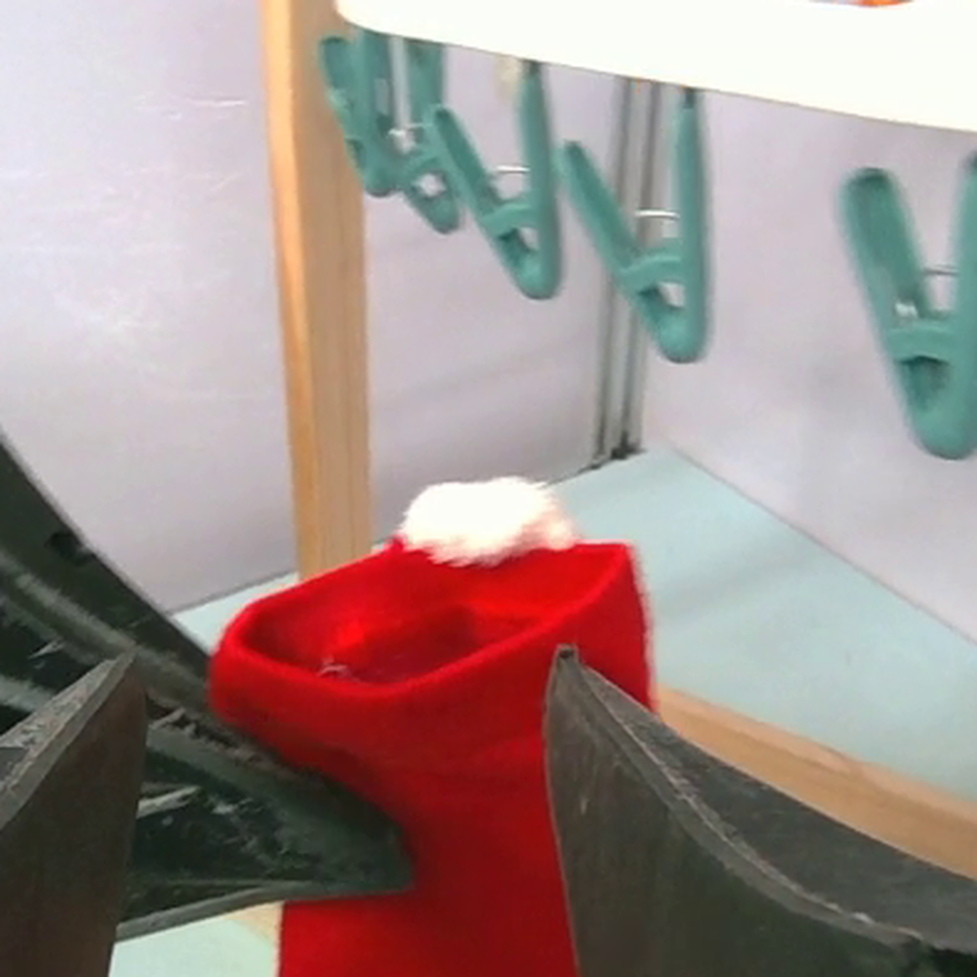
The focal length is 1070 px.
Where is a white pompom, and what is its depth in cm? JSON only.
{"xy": [478, 520], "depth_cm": 16.9}
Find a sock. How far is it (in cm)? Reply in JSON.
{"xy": [384, 664], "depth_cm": 16.6}
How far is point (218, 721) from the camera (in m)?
0.173
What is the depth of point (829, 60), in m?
0.172
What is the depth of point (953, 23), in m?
0.154
